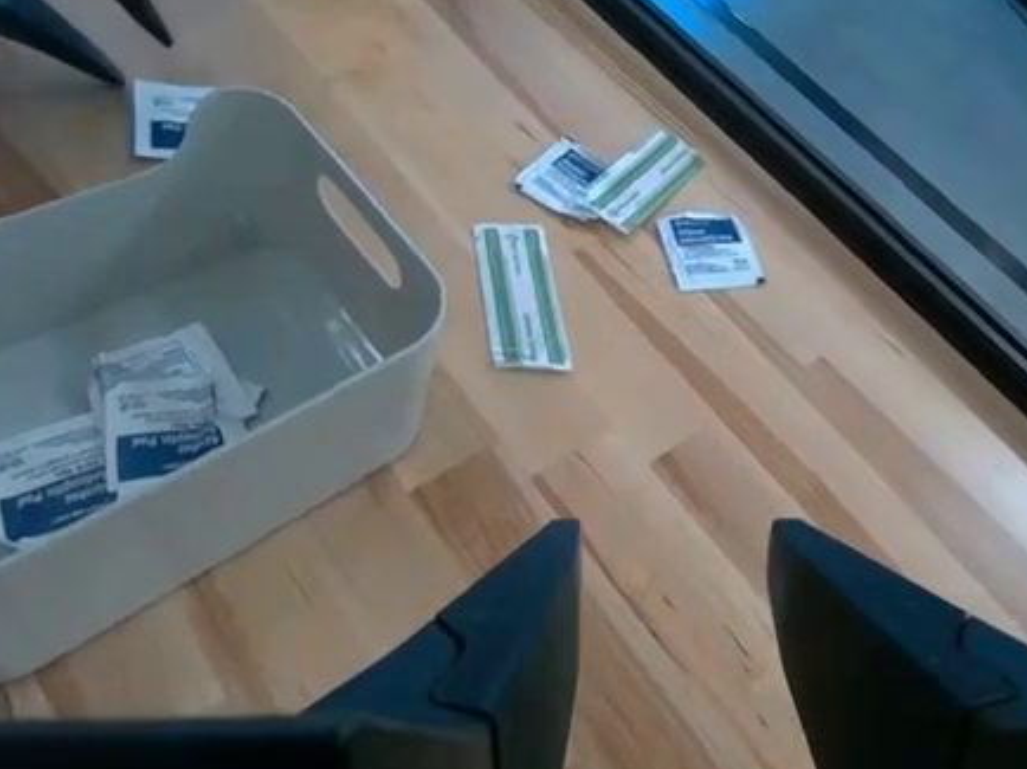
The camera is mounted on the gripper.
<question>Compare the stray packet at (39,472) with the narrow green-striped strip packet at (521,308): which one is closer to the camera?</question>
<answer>The stray packet.</answer>
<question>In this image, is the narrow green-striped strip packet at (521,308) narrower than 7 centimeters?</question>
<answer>Yes.</answer>
